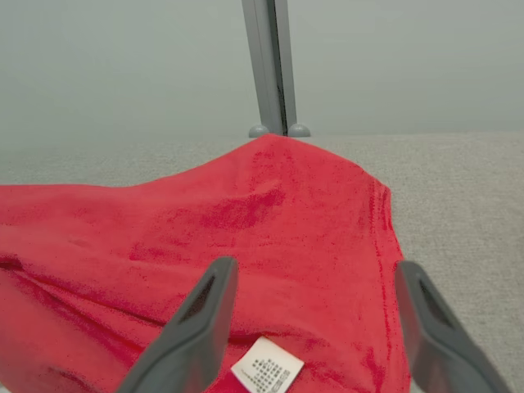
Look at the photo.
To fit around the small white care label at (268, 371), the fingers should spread 0.025 m.
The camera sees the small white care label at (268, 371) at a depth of 0.184 m.
